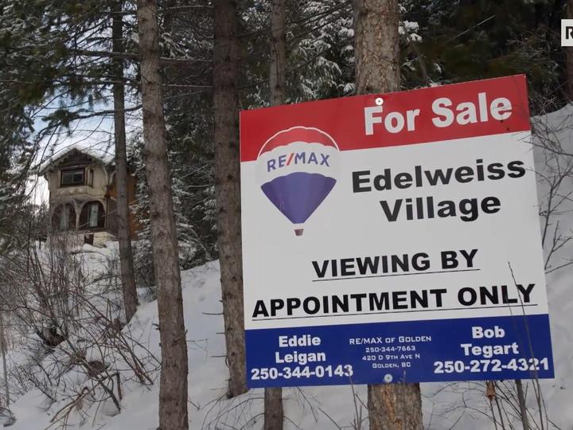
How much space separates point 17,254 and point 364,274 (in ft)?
33.5

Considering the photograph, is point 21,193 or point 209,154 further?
point 209,154

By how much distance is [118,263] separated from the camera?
19.3 meters

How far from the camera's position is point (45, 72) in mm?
7474

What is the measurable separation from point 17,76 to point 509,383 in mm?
6408

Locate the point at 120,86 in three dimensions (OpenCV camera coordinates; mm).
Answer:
(-2615, -2027, 10005)

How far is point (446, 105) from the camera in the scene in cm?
374

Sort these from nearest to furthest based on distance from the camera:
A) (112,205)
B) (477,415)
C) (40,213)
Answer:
(477,415) < (40,213) < (112,205)

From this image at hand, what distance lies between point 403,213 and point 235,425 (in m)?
4.64

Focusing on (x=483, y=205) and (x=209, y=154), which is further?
(x=209, y=154)

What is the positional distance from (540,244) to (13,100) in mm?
6643

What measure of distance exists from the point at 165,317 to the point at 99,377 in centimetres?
362

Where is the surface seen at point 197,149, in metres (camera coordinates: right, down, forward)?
(-1.64, -1.21, 11.76)

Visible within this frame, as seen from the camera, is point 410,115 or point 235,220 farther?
point 235,220

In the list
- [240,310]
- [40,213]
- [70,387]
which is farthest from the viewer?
[40,213]

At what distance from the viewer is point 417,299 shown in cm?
364

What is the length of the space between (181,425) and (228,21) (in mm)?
5260

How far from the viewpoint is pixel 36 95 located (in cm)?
746

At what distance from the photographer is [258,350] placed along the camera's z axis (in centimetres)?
378

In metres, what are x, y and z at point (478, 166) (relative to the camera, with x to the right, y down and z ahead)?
(1.08, -0.27, 3.68)

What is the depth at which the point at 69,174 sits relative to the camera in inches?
1563

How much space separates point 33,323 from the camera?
11375mm

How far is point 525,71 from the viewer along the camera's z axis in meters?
8.51
